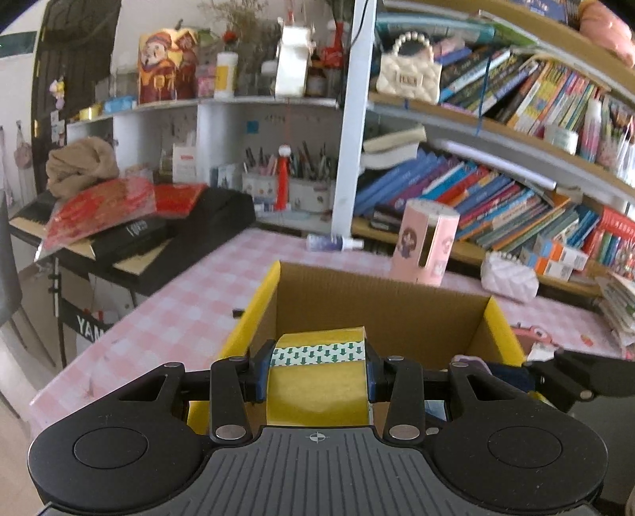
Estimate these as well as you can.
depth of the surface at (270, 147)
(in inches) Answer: I'd say 34.1 in.
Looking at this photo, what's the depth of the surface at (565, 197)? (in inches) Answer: Around 20.1 in.
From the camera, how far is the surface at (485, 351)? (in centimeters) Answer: 26.1 cm or so.
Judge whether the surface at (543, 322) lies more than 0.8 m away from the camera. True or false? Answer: false
